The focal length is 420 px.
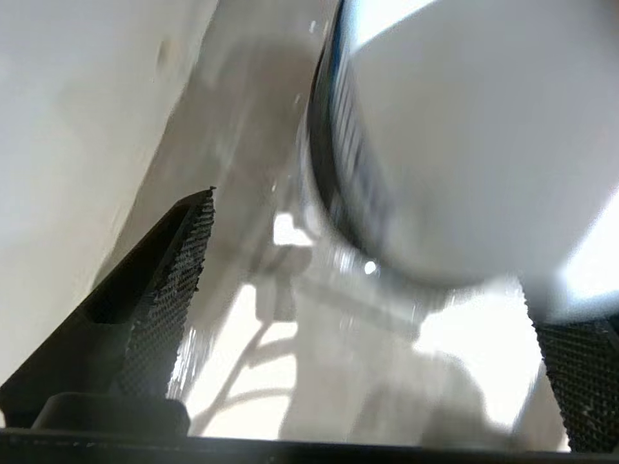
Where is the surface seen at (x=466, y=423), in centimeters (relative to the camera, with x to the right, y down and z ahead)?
(12.0, 14.6, 31.0)

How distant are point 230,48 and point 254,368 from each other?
0.769 feet

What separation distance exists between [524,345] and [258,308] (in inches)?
8.19

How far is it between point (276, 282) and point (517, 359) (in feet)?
0.643

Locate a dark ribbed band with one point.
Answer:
(324,148)

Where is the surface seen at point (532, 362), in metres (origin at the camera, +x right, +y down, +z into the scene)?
(0.174, 0.102, 0.317)

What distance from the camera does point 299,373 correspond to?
304 millimetres

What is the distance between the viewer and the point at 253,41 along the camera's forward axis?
1.011ft

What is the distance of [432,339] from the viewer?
1.023ft

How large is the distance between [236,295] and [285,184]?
8.9 centimetres

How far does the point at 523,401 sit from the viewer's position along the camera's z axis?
12.36 inches

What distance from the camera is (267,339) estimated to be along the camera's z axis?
0.303 meters

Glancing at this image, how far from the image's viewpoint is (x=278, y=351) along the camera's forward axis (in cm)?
30.3

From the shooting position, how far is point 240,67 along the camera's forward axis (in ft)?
1.002

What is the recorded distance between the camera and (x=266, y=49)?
309 millimetres
